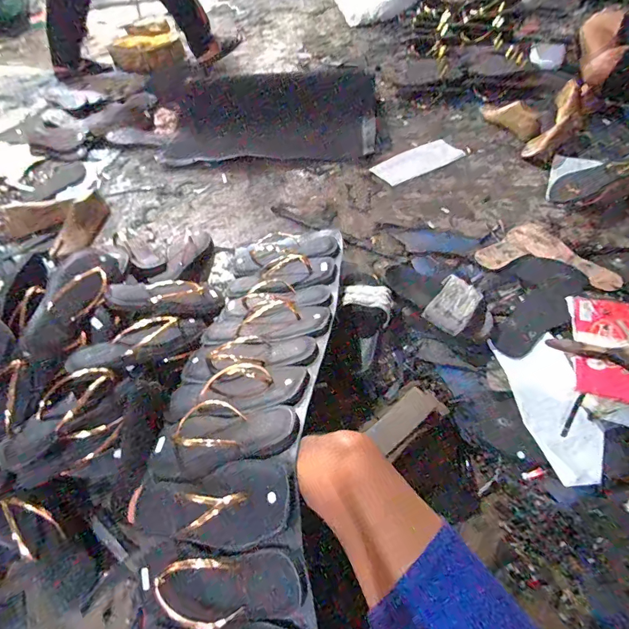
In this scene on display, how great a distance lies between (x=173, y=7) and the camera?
168.2 centimetres

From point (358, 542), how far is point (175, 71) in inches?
79.98

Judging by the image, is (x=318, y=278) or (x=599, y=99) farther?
(x=599, y=99)

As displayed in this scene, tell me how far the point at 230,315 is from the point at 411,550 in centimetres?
56.6

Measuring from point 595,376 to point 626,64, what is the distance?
1.132 m

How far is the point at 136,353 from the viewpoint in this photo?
72.5cm

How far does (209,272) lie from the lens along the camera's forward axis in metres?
1.004

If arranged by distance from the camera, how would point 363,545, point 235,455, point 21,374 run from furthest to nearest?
1. point 21,374
2. point 235,455
3. point 363,545

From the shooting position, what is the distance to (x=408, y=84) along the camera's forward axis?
143.0cm

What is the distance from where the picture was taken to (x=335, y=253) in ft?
3.007

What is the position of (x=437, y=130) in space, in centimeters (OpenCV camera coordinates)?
(42.1, -63.4, 136.8)

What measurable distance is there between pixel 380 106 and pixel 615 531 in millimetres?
1431

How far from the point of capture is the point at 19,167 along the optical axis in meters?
1.324

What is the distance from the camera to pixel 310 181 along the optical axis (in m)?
1.205

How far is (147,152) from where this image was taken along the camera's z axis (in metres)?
1.355

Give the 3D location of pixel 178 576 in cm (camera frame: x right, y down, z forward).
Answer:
(-16.7, 32.1, 47.5)

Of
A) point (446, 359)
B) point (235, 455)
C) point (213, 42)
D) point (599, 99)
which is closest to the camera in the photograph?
point (235, 455)

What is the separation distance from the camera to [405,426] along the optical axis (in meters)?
0.688

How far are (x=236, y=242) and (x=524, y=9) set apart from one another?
1.519 meters

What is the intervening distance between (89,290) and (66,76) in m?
1.596

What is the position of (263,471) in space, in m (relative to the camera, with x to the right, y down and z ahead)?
(-0.065, 0.199, 0.495)

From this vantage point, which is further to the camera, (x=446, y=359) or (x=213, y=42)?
(x=213, y=42)

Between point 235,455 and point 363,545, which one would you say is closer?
point 363,545
